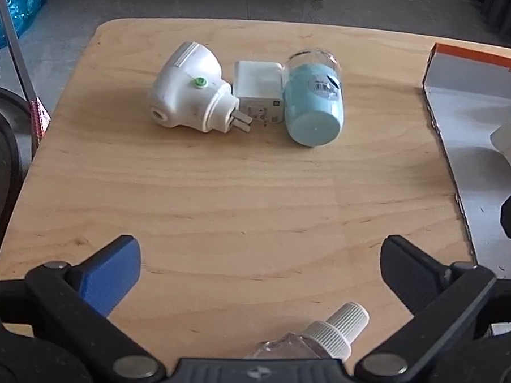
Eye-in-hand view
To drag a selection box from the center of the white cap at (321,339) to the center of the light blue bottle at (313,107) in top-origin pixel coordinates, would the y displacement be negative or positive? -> negative
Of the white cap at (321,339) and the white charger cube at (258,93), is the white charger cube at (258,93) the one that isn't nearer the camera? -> yes
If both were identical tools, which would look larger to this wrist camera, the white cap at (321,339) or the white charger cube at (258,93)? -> the white cap
